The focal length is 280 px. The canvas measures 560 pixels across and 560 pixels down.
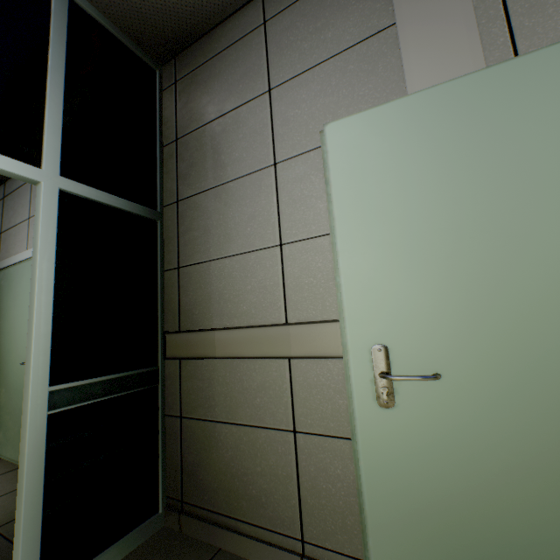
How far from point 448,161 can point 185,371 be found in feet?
5.89

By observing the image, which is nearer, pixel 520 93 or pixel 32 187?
pixel 520 93

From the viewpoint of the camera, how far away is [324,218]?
4.76 ft

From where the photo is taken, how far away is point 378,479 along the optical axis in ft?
3.31

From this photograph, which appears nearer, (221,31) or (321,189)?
(321,189)

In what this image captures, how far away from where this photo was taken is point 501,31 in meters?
1.16

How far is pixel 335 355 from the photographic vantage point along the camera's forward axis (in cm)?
131

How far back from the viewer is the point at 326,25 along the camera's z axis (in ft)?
5.11

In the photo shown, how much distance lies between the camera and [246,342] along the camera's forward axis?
5.10 ft

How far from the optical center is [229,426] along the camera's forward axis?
5.28ft

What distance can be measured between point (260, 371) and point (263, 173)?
1.15m

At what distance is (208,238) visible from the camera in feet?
6.02

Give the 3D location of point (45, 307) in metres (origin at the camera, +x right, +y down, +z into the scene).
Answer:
(-1.15, 0.13, 1.37)

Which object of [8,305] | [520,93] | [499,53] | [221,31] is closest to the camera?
[520,93]

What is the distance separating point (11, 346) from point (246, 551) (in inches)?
130

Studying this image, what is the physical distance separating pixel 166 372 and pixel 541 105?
2260 mm

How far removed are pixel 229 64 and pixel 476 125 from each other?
64.9 inches

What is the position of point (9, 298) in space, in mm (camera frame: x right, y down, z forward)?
(-3138, 218, 3244)

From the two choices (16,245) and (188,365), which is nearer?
(188,365)

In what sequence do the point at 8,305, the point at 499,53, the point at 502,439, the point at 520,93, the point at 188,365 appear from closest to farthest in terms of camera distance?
the point at 502,439, the point at 520,93, the point at 499,53, the point at 188,365, the point at 8,305

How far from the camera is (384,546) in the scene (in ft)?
3.22

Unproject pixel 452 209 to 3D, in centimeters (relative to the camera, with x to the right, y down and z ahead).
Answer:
(62, -25, 101)

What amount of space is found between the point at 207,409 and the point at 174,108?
2176 millimetres
